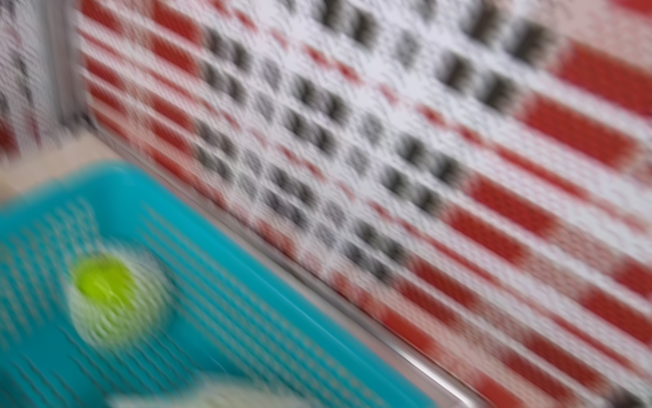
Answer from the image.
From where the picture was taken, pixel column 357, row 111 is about 15.7 in away.
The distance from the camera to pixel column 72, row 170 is 18.4 in.
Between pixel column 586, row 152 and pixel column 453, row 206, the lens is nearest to pixel column 586, row 152.
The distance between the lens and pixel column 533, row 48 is 12.8 in.
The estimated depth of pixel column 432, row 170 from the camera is 15.5 in.
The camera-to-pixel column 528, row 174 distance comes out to 14.3 in.
